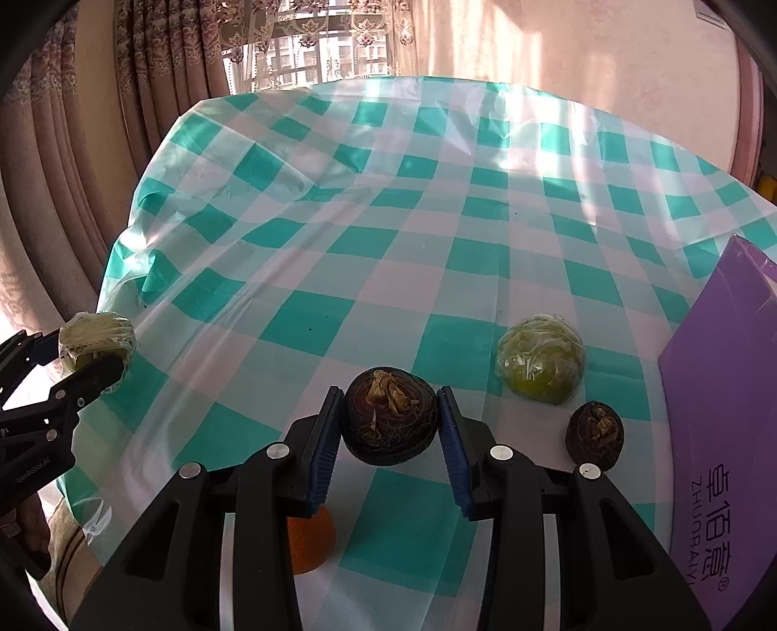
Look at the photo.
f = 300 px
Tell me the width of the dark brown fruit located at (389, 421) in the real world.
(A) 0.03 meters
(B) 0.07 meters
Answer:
A
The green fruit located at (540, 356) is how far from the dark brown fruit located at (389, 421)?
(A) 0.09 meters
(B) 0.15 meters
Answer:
A
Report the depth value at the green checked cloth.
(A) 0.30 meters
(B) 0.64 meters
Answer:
A
